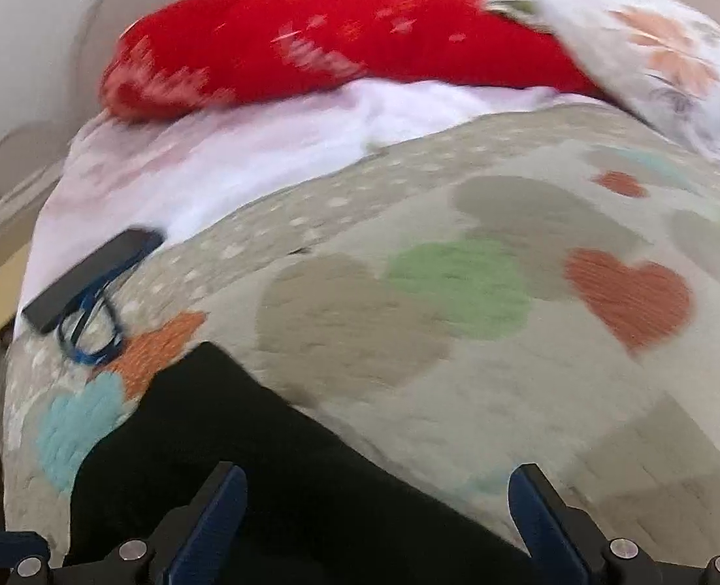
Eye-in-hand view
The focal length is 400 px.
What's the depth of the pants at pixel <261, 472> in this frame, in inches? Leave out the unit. 5.1
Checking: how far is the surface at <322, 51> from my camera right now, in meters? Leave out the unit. 0.550
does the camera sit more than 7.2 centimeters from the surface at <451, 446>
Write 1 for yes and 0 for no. 1
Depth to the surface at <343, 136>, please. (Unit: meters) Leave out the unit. 0.443
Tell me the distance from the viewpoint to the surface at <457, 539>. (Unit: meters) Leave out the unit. 0.108
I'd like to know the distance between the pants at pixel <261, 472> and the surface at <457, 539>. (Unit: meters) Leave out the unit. 0.072
